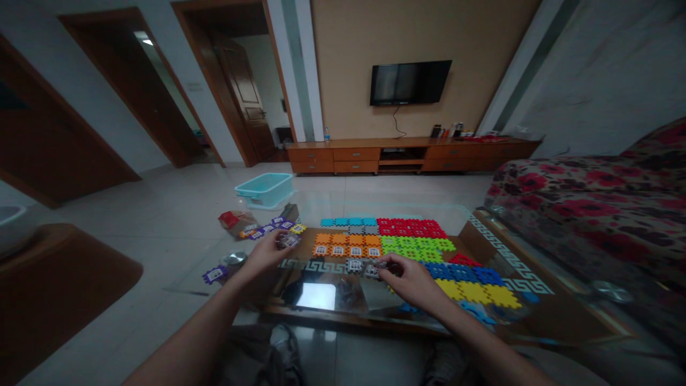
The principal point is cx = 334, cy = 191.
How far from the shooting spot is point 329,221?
25.68 inches

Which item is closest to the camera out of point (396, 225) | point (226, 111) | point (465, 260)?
point (465, 260)

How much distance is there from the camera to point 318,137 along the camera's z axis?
2.14 meters

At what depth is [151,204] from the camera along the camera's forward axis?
6.227ft

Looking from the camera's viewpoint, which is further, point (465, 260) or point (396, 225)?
point (396, 225)

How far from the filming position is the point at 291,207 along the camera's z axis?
91.9cm

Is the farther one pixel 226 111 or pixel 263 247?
pixel 226 111

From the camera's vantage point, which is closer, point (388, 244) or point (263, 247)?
point (263, 247)

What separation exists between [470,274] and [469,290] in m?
0.06

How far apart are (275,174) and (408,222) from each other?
27.65 inches

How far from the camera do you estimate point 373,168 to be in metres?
1.96

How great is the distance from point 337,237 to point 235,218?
3.098 ft

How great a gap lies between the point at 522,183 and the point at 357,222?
1.01 metres

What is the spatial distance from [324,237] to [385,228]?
0.22 m

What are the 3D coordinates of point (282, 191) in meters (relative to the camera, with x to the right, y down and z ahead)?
(-0.248, -0.003, 0.796)

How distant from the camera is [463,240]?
0.91m

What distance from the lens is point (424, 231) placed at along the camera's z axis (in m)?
0.57

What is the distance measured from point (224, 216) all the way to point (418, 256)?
134.2cm

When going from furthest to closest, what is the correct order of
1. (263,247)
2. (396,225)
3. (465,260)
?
(396,225), (465,260), (263,247)

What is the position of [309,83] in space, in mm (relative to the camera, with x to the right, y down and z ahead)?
(-248, -1466, 1700)

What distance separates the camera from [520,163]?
942 millimetres

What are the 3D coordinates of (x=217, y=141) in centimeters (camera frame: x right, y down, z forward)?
(-168.7, -97.3, 239.4)

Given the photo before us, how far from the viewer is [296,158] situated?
1.96m
